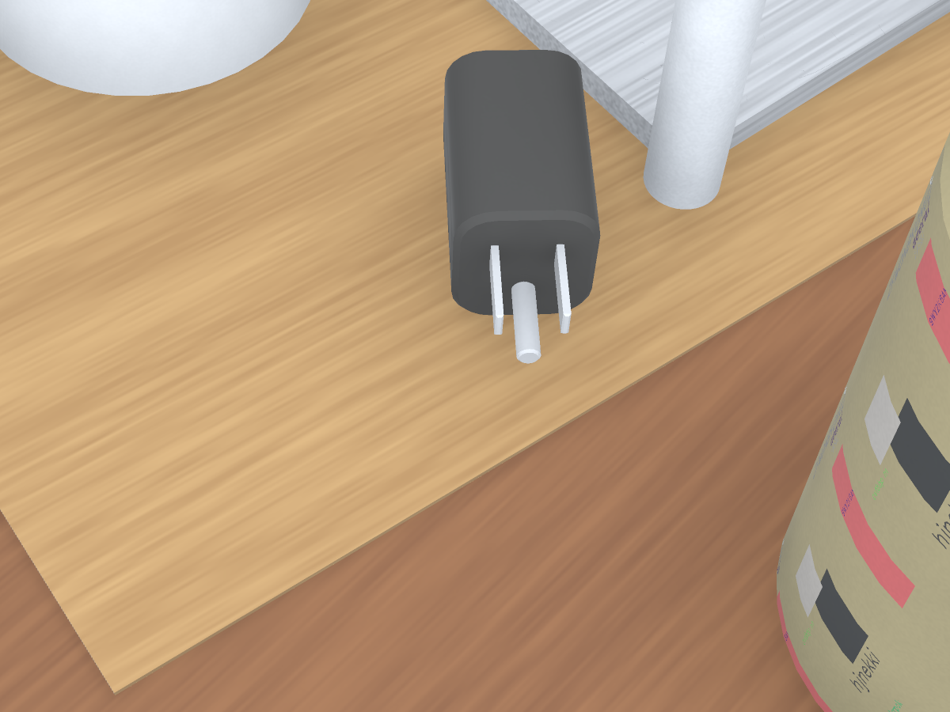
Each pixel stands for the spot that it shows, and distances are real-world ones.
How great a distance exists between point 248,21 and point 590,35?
0.08 meters

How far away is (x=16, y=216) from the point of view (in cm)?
35.0

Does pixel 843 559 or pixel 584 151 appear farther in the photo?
pixel 584 151

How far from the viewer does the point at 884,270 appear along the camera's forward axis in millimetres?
352

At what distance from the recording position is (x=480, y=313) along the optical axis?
33.8 cm

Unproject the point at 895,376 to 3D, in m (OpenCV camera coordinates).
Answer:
(0.058, 0.003, 0.229)

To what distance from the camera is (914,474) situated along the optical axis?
0.754 feet

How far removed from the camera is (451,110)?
333 millimetres

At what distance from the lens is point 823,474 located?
0.881 ft

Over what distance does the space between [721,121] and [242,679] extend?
0.14 meters

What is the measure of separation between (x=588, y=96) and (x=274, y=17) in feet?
0.24

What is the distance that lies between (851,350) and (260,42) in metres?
0.15

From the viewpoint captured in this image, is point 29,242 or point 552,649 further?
point 29,242

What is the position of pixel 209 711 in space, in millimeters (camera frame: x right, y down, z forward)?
(-47, 63, 291)

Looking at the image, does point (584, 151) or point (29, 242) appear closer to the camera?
point (584, 151)

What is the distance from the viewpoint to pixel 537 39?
0.38 meters

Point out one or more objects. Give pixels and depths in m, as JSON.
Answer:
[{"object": "plug", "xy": [519, 189], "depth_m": 0.316}]

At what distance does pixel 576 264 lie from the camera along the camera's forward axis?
1.068 feet
